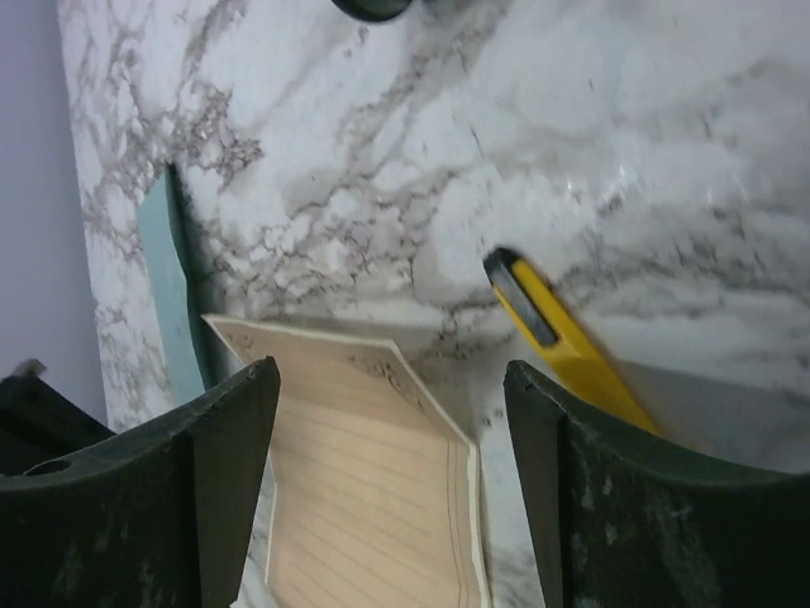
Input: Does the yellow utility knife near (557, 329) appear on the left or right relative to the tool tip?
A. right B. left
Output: A
